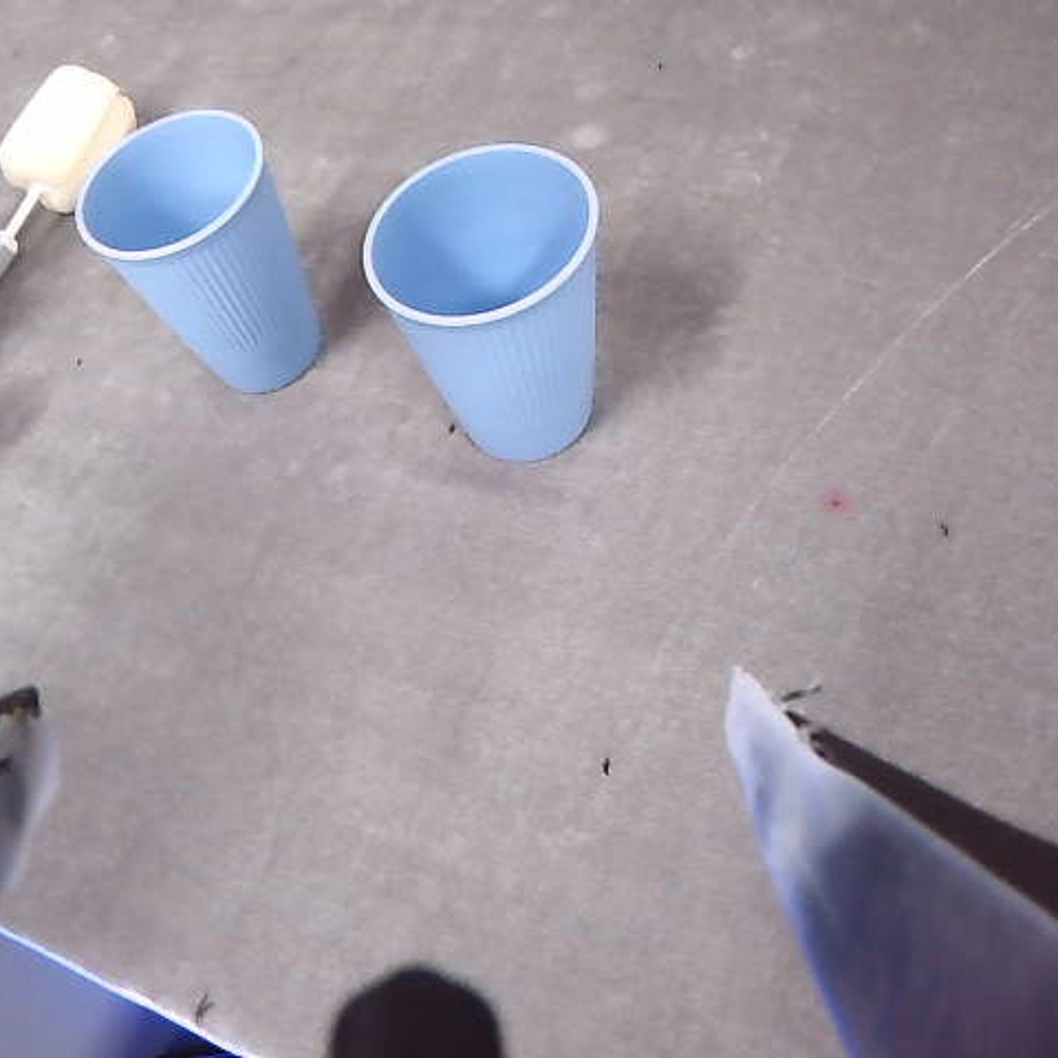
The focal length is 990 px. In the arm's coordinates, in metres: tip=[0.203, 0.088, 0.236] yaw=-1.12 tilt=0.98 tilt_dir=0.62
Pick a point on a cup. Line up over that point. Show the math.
Cup: pixel (179, 210)
Going straight down, the gripper lands at: (562, 996)
Offset right in the picture: about -0.140 m
Offset up in the picture: about 0.315 m
Picture right, in the arm's axes = (cos(yaw), sin(yaw)) = (cos(-1.12), sin(-1.12)) = (0.436, -0.900)
Picture up, in the arm's axes = (-sin(yaw), cos(yaw)) = (0.900, 0.436)
Move = offset right * picture right + offset up * picture up = -0.140 * (0.436, -0.900) + 0.315 * (0.900, 0.436) = (0.222, 0.263) m
New position = tip + move = (0.203, 0.088) + (0.222, 0.263) = (0.425, 0.351) m
Length of the move = sqrt(0.222^2 + 0.263^2) = 0.344 m
Lined up before the move (within 0.02 m)? 0.344 >= 0.02, so no
